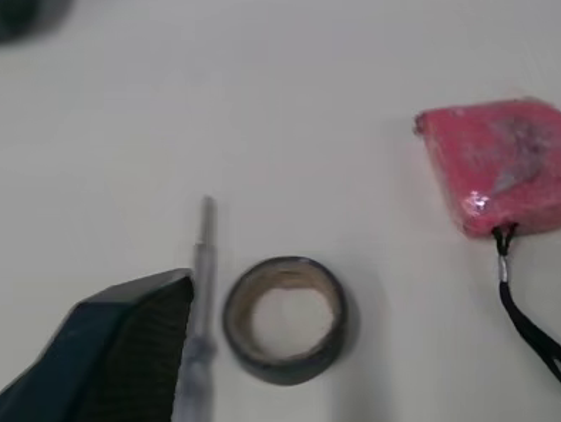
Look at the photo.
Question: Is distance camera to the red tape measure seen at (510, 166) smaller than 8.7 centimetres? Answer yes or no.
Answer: no

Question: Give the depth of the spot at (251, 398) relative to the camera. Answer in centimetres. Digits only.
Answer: 17.9

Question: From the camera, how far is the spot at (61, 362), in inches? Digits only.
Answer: 2.6

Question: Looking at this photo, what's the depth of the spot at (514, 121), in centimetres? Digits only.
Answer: 21.6

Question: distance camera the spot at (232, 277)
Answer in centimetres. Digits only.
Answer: 20.7

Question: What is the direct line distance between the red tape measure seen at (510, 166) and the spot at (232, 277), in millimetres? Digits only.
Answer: 111

